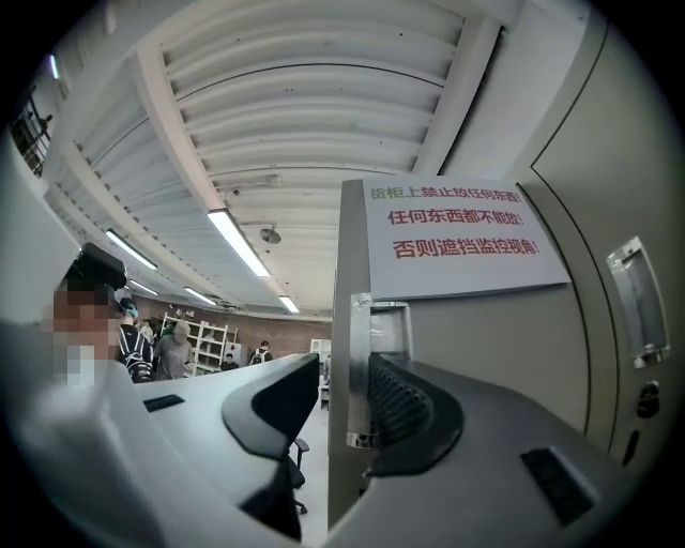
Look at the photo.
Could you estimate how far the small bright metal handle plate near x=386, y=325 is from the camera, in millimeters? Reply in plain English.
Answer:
From the lens, the small bright metal handle plate near x=386, y=325 is about 112mm away.
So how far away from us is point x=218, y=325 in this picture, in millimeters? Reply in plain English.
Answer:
Along the camera's viewing axis, point x=218, y=325 is 4611mm out.
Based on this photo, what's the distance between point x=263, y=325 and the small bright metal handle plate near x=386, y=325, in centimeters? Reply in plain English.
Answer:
The actual distance between point x=263, y=325 and the small bright metal handle plate near x=386, y=325 is close to 563.0cm.
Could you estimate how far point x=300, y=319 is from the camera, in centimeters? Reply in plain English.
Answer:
The z-distance from the camera to point x=300, y=319 is 500.6cm.
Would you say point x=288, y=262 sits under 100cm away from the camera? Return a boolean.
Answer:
false
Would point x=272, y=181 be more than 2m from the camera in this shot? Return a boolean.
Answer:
false
